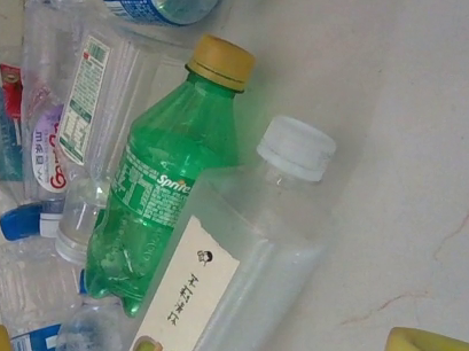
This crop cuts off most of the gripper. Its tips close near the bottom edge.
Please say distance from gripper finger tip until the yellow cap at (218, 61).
roughly 0.151 metres

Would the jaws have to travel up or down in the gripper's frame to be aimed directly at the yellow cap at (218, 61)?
You'd move up.

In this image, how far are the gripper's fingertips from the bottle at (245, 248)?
The bottle at (245, 248) is 0.091 metres away.

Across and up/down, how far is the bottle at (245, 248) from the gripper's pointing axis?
Shift 0.020 metres to the right and 0.031 metres down.

